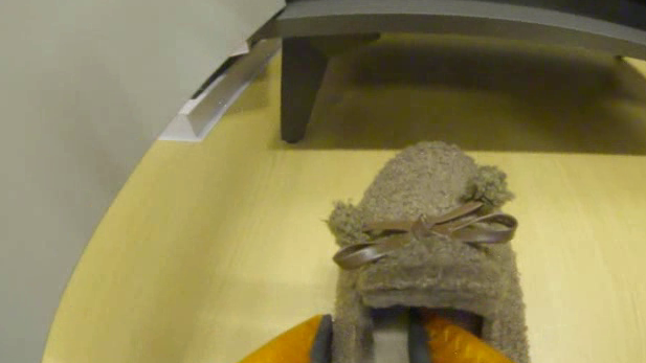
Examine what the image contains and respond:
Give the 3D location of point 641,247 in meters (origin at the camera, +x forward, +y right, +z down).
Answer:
(0.150, 0.219, 0.057)

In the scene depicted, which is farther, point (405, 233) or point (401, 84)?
point (401, 84)

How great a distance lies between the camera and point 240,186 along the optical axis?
0.838ft

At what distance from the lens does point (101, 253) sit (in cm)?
22.8

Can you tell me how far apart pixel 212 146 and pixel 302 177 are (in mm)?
104

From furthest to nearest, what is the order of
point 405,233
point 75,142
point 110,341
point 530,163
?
point 530,163, point 110,341, point 405,233, point 75,142

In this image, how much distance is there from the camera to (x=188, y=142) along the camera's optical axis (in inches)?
12.15

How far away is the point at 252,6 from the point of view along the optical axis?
145 millimetres

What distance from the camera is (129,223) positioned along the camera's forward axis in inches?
9.74

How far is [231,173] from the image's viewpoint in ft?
0.877

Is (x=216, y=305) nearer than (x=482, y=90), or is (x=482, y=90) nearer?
(x=216, y=305)

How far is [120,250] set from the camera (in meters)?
0.229

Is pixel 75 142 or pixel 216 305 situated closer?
pixel 75 142

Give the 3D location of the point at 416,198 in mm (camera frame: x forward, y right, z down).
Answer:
(133, 38, 8)

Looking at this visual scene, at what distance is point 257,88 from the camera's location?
35.8 centimetres

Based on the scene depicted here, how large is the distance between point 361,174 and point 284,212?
6.5cm

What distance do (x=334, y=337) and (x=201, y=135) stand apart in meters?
0.258

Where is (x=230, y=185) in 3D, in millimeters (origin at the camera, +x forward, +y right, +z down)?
(258, -73, 4)

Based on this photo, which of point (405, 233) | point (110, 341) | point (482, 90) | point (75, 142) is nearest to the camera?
point (75, 142)

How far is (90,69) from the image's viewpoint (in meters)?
0.071

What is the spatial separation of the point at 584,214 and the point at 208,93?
1.154 feet

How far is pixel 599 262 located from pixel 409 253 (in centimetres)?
15.7

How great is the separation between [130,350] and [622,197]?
0.375 metres
